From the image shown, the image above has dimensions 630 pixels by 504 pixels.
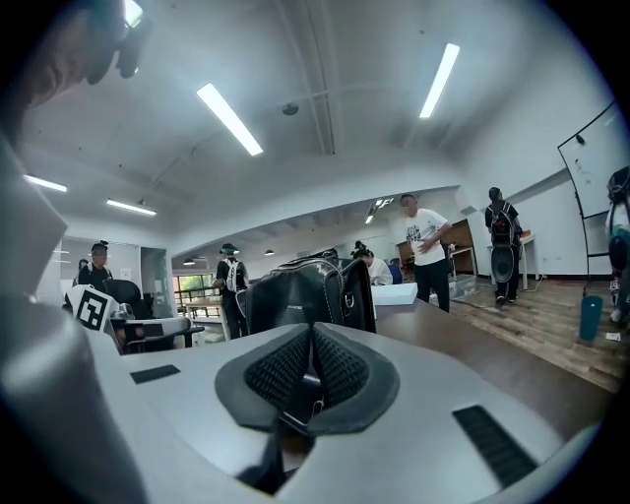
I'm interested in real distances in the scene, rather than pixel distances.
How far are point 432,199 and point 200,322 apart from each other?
8440 millimetres

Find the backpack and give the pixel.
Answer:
(304, 296)

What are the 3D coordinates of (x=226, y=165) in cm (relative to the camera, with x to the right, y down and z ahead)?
(-203.0, -193.3, 292.1)

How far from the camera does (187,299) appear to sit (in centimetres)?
485.5

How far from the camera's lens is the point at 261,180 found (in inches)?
127.24

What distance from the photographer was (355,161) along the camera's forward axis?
9.572 ft

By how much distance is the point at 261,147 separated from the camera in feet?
6.081

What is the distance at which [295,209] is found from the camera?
3.078 meters

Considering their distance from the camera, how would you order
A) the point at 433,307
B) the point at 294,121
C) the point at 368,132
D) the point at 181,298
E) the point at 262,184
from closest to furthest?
the point at 433,307 < the point at 294,121 < the point at 368,132 < the point at 262,184 < the point at 181,298

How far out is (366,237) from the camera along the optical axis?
20.054 feet

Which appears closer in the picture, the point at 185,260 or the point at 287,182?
the point at 287,182

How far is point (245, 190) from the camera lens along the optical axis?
329.6 centimetres

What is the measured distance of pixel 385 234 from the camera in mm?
6079

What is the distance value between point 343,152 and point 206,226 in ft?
12.809

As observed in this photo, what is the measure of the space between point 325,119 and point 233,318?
363.9cm

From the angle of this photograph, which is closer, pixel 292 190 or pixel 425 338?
pixel 425 338

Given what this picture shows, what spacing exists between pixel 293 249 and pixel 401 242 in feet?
15.180

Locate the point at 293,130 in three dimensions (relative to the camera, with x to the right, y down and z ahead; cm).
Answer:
(-38.0, -223.6, 236.7)
